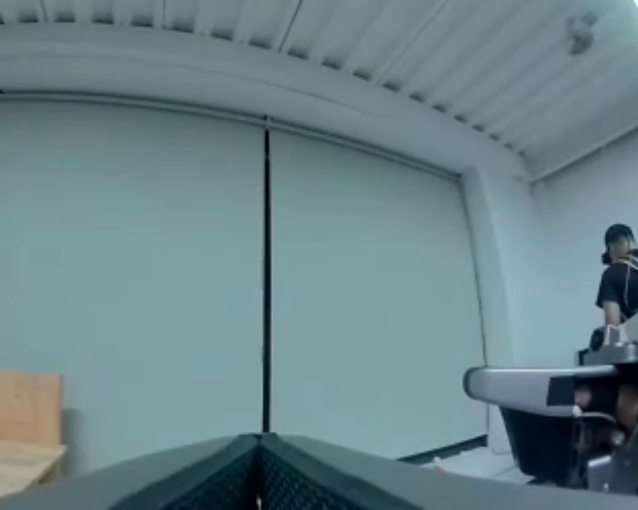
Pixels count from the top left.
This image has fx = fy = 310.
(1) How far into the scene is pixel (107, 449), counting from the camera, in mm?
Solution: 987 millimetres.
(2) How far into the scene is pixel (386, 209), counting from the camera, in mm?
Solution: 2160 millimetres.
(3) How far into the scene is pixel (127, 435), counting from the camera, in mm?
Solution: 1053 millimetres.
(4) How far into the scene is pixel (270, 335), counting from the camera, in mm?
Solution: 1507 millimetres.
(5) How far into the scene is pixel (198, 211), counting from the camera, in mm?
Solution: 1547 millimetres.
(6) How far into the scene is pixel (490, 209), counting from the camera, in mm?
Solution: 2415 millimetres.
